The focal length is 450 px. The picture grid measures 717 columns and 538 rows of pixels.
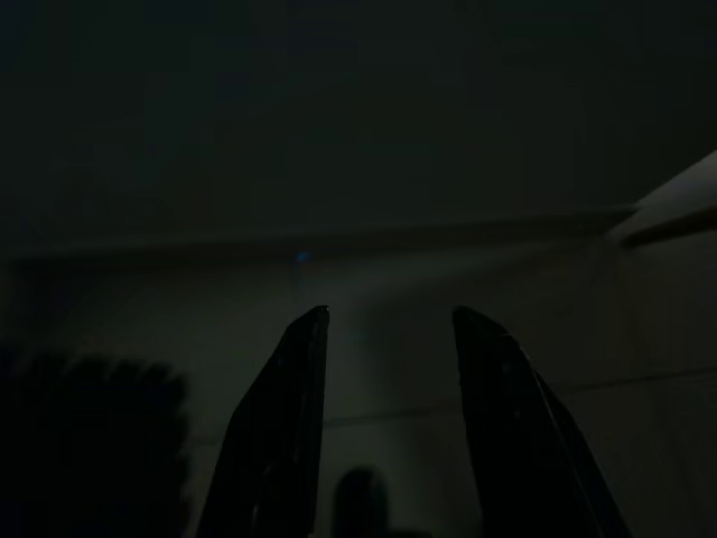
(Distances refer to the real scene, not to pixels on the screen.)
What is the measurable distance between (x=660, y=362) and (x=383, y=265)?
0.548 meters

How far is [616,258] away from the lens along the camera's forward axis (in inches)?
34.96

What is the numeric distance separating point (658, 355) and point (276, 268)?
0.729 metres

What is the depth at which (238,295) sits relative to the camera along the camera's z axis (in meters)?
0.810

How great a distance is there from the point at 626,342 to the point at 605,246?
0.632ft

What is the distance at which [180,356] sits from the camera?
0.788 meters

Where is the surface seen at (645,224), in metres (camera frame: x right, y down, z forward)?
(0.588, -0.088, 0.917)

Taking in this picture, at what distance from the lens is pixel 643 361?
2.709 feet

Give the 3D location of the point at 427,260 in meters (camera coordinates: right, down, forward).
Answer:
(0.125, -0.013, 0.831)

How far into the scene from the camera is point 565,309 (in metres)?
0.832

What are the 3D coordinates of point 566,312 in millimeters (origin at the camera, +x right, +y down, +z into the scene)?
(383, 83, 830)

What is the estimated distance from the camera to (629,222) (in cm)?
92.3

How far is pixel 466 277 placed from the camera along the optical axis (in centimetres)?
82.9

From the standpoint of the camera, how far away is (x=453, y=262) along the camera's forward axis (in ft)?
2.741

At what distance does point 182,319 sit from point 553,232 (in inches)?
27.44

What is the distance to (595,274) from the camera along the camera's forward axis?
86.7 cm

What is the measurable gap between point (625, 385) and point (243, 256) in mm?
726

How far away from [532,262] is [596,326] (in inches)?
6.49
